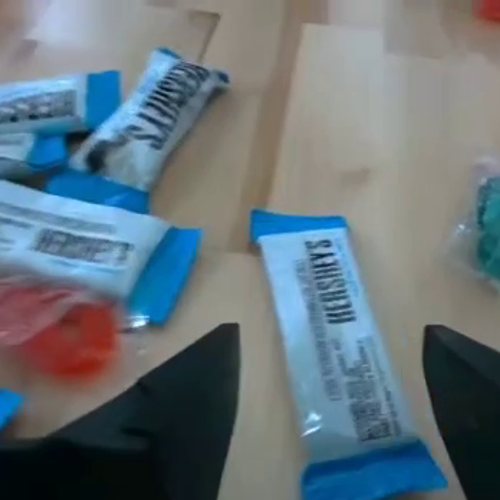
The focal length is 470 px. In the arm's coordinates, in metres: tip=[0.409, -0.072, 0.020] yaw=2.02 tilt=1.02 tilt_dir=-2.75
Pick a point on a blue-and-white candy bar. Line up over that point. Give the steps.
Blue-and-white candy bar: pixel (338, 359)
Going straight down, the gripper lands at: (324, 375)
Gap right in the image ~ 0.004 m
Gap up in the image ~ 0.005 m
Image right, in the arm's axes = (cos(yaw), sin(yaw)) = (cos(2.02), sin(2.02)) = (-0.434, 0.901)
Image up, in the arm's axes = (-sin(yaw), cos(yaw)) = (-0.901, -0.434)
Move = gap right * image right + gap up * image up = 0.004 * (-0.434, 0.901) + 0.005 * (-0.901, -0.434) = (-0.006, 0.001) m
Target = tip + move = (0.409, -0.072) + (-0.006, 0.001) = (0.403, -0.071) m
Distance to move = sqrt((-0.006)**2 + 0.001**2) = 0.006 m
Already lined up (within 0.02 m)? 0.006 < 0.02, so yes
